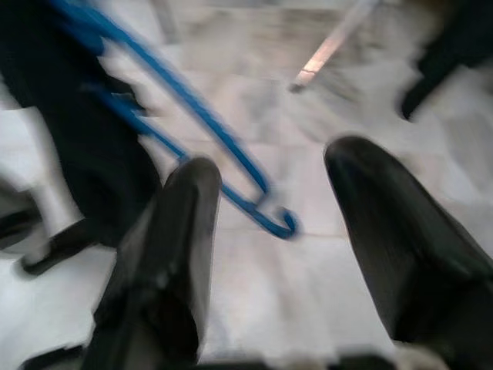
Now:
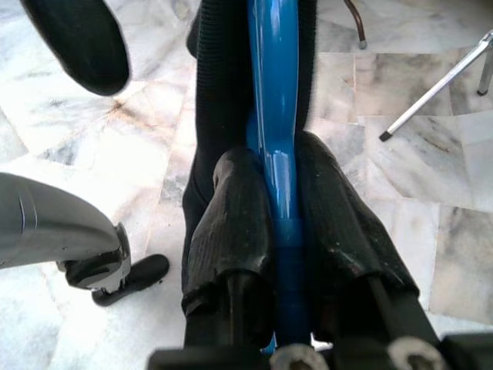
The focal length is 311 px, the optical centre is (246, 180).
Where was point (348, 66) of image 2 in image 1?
[259, 23]
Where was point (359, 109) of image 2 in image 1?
[271, 64]
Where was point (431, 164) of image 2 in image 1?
[335, 112]
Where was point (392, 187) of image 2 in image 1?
[303, 135]
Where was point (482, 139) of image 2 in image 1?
[376, 87]
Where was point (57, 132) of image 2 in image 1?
out of view
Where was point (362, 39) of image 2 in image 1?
out of view
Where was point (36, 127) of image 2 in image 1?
out of view
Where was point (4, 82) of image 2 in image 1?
out of view
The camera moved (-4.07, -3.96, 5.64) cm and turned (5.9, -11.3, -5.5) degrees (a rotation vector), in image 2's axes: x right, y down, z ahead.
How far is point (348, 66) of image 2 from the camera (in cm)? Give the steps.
Match in image 1: (259, 23)
Lens distortion: small
Without the rotation = (259, 23) rotated by (-5.9, 11.3, 5.5) degrees = (333, 62)
Parallax in x = 333 - 348 = -15 px
Pixels from centre = 333 - 246 = 87 px
Depth = (focal length · move right - pixels from centre · move ahead) / parallax = (311 · (-4.07) - 87 · 5.64) / (-15) = (-1265.77 - 490.68) / (-15) = -1756.45 / (-15) = 117.1 cm
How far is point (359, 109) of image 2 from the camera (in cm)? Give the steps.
Match in image 1: (271, 64)
Lens distortion: small
Without the rotation = (271, 64) rotated by (-5.9, 11.3, 5.5) degrees = (342, 101)
Parallax in x = 342 - 359 = -17 px
Pixels from centre = 342 - 246 = 96 px
Depth = (focal length · move right - pixels from centre · move ahead) / parallax = (311 · (-4.07) - 96 · 5.64) / (-17) = (-1265.77 - 541.44) / (-17) = -1807.21 / (-17) = 106.3 cm
